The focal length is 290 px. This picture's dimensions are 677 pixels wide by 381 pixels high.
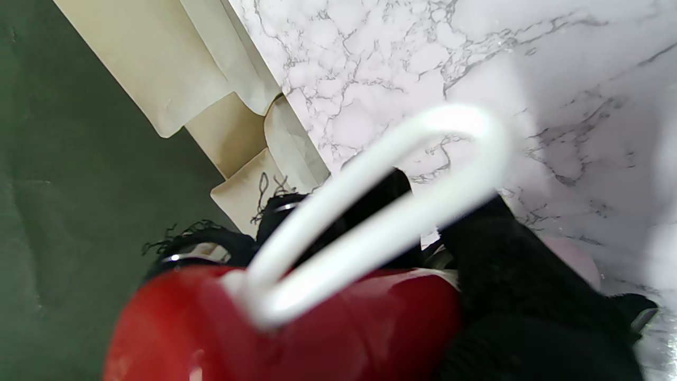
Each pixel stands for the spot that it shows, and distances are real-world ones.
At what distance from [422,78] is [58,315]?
0.594 metres

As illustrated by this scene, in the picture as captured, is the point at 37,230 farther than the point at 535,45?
Yes

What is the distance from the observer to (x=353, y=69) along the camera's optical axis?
313 millimetres

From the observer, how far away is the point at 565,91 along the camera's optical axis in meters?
0.195

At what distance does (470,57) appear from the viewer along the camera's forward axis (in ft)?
0.728

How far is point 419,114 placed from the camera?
28.8 centimetres

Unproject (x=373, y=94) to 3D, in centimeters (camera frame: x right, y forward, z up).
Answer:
(4.6, 31.7, 11.0)

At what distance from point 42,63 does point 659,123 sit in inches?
23.62

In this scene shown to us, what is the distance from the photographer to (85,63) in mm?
380

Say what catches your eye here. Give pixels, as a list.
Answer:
- red handle [296,328]

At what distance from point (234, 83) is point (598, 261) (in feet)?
1.823

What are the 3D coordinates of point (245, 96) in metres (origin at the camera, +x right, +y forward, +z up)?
(-0.159, 0.535, 0.182)

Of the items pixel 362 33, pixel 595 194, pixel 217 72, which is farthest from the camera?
pixel 217 72

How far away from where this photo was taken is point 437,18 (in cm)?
21.8

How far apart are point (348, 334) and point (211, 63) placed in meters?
0.535

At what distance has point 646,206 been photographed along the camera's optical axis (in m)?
0.207

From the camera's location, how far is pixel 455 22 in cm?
21.3

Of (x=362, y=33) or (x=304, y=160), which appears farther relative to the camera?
(x=304, y=160)
